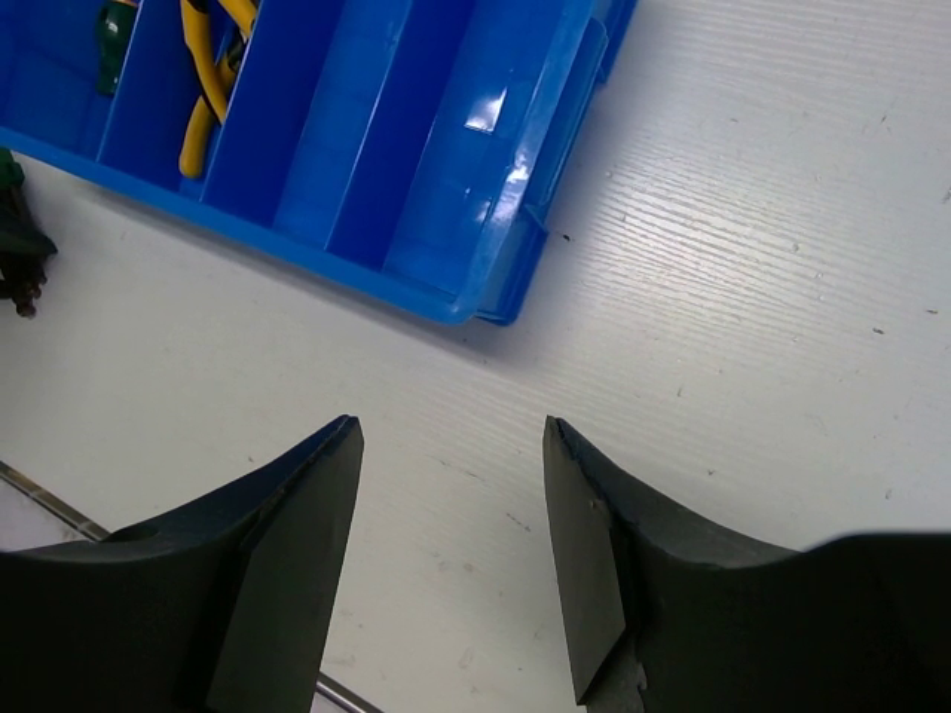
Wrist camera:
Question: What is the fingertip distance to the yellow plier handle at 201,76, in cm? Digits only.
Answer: 31.6

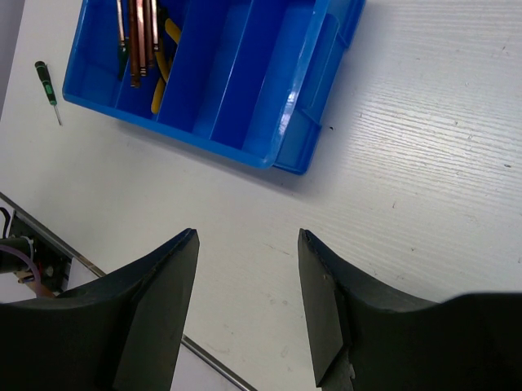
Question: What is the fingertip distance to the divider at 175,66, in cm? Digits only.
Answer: 28.6

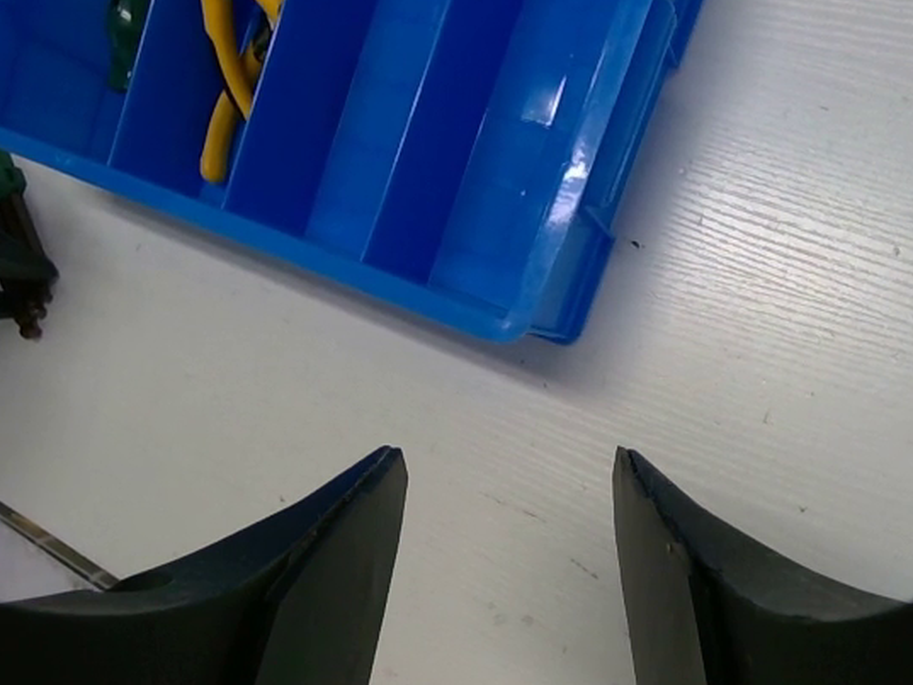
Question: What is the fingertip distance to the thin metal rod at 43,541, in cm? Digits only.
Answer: 44.9

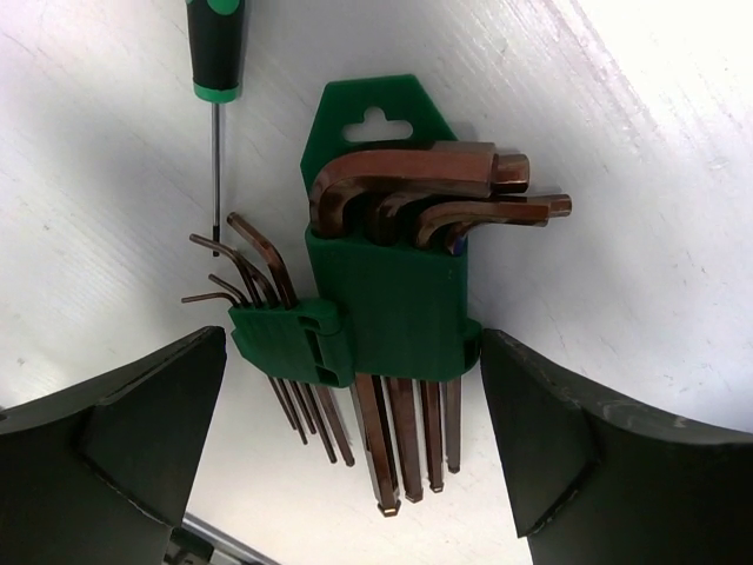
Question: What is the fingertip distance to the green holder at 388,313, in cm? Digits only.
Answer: 2.5

